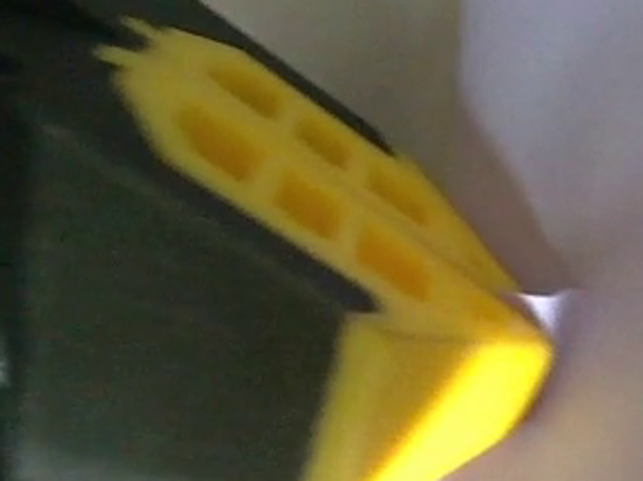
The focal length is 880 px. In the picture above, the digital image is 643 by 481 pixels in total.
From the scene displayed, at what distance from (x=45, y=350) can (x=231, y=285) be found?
0.02 m

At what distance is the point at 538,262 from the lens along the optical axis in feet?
0.39

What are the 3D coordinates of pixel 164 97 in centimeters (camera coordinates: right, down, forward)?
(-1.6, -1.5, 9.8)

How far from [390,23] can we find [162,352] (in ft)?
0.24

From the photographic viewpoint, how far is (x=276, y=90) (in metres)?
0.12

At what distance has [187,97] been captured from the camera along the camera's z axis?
101 mm

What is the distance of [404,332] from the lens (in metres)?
0.09

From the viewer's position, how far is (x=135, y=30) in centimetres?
10.7

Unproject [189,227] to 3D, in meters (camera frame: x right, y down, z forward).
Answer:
(-0.012, -0.001, 0.084)

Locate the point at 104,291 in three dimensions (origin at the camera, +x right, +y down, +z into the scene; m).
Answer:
(-0.021, 0.005, 0.088)

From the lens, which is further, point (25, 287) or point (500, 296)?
point (500, 296)

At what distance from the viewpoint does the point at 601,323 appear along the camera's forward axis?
0.369 ft

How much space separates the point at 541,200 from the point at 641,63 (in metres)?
0.02

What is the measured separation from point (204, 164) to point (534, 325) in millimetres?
48

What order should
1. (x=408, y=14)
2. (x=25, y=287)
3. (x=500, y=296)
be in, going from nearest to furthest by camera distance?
(x=25, y=287) → (x=500, y=296) → (x=408, y=14)

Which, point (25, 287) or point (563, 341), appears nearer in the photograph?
point (25, 287)

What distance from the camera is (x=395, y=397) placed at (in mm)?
95

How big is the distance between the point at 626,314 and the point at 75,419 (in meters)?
0.07

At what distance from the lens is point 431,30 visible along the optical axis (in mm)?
136

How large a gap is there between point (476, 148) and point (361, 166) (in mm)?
20

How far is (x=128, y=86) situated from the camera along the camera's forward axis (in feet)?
0.32

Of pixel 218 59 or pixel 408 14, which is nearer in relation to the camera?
pixel 218 59

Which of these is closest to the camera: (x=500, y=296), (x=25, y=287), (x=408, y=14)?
(x=25, y=287)
